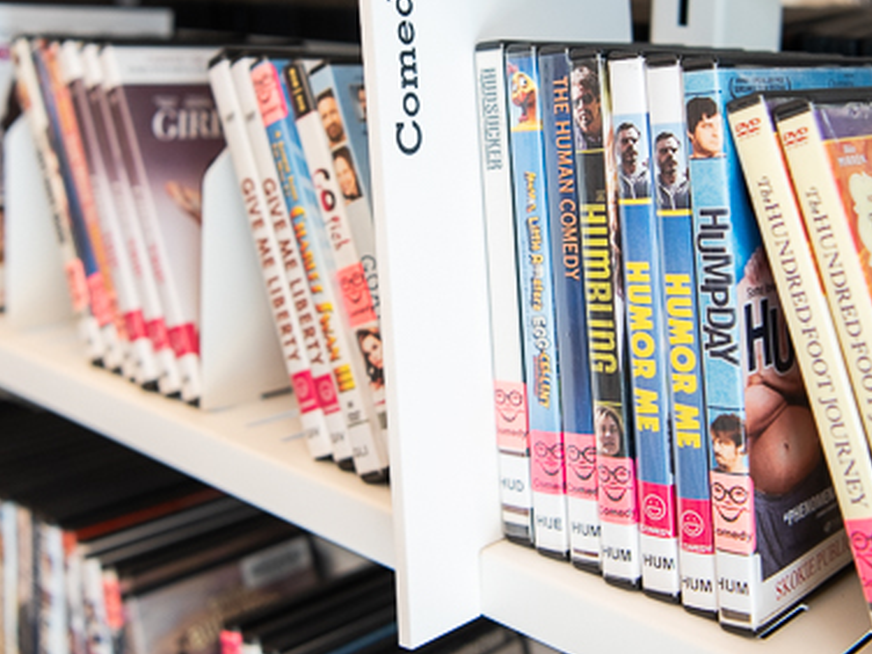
distance the spot at pixel (128,416) and the dvd case at (539,298)
Measure in centimeters. Roughly is fine. Just the number.
26
distance the spot at pixel (274,388) and the spot at pixel (337,458)
Measure in centimeters. Roughly is fine. Just the number.
11
please estimate depth for the dvd case at (539,298)
Measure in centimeters. Roughly is fine. Just the number.
63
Between the spot at pixel (706,300) and the spot at pixel (274,388), what's closest to the camera?
spot at pixel (706,300)
Depth reading at the dvd spine at (729,344) (centimeters)? Roughly is fine. Just the number.
58
Check whether the distance from the camera to the spot at pixel (128,416) exceeds 120cm. Return a boolean.
False
